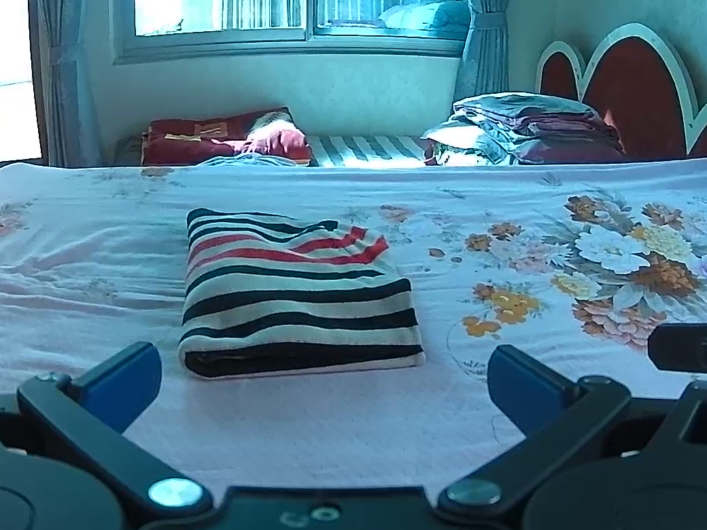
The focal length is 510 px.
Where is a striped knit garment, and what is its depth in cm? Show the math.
Pixel: (283, 295)
Edges: (186, 291), (412, 307)
Size in pixels = √((412 - 186)² + (307 - 291)²) = 227 px
Physical size ≈ 21.6 cm
Distance = focal length × physical size / size in pixels = 510 × 21.6 / 227 = 48.5 cm
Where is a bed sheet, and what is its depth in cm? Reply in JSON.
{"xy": [45, 268], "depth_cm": 55.9}
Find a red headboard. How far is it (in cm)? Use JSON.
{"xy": [635, 78], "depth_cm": 162.0}
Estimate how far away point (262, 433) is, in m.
0.363
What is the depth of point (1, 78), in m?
3.259
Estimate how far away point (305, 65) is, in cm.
220.7
